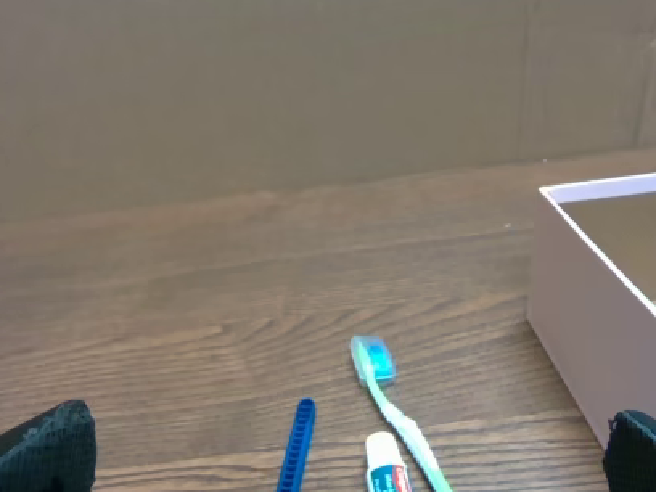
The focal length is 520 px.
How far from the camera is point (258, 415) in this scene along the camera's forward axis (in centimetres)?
32.2

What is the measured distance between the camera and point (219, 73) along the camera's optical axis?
54.5 centimetres

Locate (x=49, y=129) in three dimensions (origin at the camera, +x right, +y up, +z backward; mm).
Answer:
(-297, 124, -569)

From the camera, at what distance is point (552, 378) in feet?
1.036

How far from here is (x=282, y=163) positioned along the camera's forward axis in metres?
0.598

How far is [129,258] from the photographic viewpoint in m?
0.513

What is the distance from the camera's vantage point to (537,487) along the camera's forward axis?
25.6 centimetres

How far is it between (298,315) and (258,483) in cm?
14.2

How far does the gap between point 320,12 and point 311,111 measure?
10.1cm

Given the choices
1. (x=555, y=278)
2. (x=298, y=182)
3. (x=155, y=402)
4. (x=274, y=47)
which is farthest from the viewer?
(x=298, y=182)

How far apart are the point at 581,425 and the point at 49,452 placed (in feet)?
0.926

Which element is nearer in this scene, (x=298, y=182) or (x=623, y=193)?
(x=623, y=193)

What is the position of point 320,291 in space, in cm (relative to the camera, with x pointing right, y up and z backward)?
(-0.5, -3.7, -42.6)

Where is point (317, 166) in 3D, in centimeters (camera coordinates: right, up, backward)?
(-1.1, 9.1, -60.2)

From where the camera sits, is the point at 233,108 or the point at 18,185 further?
the point at 18,185

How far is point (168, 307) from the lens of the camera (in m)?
0.434

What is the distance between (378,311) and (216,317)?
0.127 meters

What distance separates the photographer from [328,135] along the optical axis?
1.914ft

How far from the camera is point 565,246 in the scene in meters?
0.290

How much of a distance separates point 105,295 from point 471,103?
420 mm

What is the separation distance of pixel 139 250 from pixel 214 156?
0.136m

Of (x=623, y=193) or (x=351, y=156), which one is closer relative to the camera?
(x=623, y=193)

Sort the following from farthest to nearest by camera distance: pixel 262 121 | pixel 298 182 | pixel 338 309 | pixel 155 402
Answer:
pixel 298 182 → pixel 262 121 → pixel 338 309 → pixel 155 402
